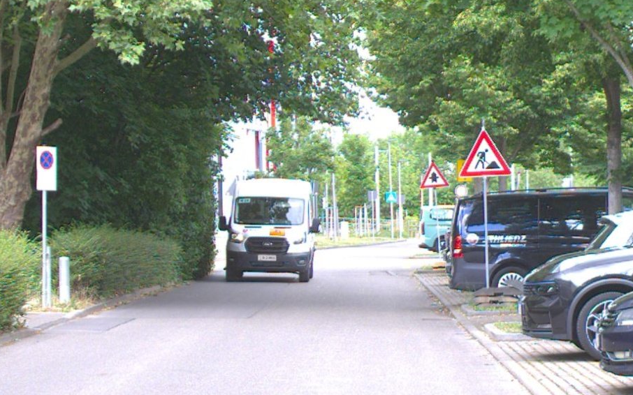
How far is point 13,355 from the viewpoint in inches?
1055

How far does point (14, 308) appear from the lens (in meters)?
27.9

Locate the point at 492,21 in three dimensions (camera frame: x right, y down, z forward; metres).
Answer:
(2.52, -2.50, 34.30)

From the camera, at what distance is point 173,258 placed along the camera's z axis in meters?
48.7

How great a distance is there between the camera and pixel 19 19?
4353 centimetres

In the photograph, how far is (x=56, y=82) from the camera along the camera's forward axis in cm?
4320

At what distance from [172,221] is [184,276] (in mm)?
3732

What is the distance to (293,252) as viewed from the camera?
186 ft

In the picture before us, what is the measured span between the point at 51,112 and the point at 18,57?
49.6 inches

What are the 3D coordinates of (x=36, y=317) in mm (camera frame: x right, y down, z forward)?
(-3523, 1494, 30203)

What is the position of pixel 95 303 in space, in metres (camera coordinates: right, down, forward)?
(-3.42, 1.64, 37.11)

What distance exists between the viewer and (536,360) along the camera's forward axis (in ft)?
83.1

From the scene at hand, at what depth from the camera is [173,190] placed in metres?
50.7

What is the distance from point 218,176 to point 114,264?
17353 mm

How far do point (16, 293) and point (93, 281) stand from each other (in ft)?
35.1

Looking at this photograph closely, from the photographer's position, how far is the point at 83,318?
35302 millimetres
